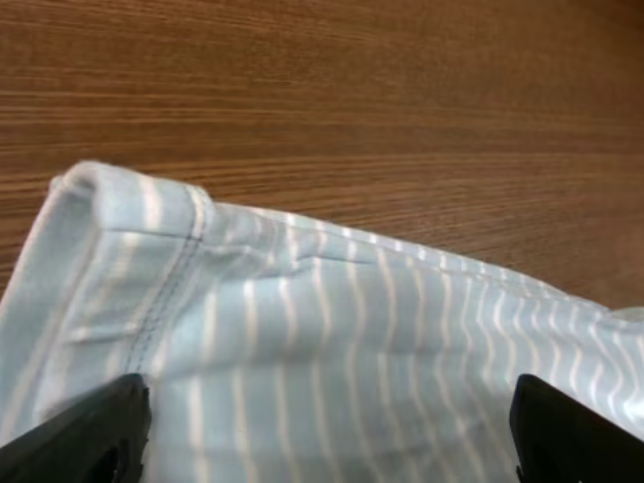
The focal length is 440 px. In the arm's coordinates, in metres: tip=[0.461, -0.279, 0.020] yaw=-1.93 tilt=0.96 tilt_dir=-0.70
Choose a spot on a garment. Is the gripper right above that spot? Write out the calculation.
Garment: pixel (330, 344)
Where the gripper would land: (289, 404)
Gap right in the picture ≈ 0.010 m
Gap up in the picture ≈ 0.017 m
Picture right, in the arm's axes = (cos(yaw), sin(yaw)) = (cos(-1.93), sin(-1.93)) = (-0.352, -0.936)
Picture up, in the arm's axes = (-sin(yaw), cos(yaw)) = (0.936, -0.352)
Move = gap right × picture right + gap up × picture up = 0.010 × (-0.352, -0.936) + 0.017 × (0.936, -0.352) = (0.012, -0.015) m
New position = tip + move = (0.461, -0.279) + (0.012, -0.015) = (0.473, -0.294) m
Distance to move = √(0.012² + (-0.015)²) = 0.019 m
Lined up (within 0.02 m)? 0.019 < 0.02, so yes
